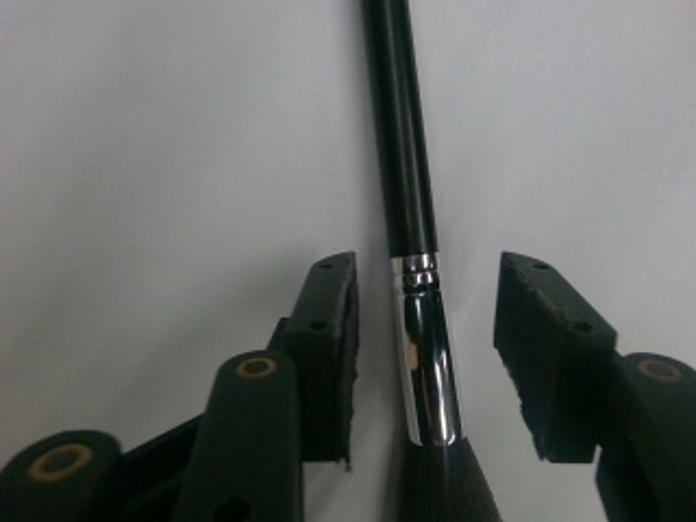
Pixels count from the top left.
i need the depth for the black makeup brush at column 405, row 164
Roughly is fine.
0.11 metres

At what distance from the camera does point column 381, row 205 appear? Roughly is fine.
0.13 metres

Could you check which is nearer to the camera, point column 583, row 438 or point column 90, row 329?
point column 583, row 438

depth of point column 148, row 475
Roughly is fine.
0.06 metres

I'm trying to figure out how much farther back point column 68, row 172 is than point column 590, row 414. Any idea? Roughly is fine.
0.05 metres

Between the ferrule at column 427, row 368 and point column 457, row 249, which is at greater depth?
point column 457, row 249

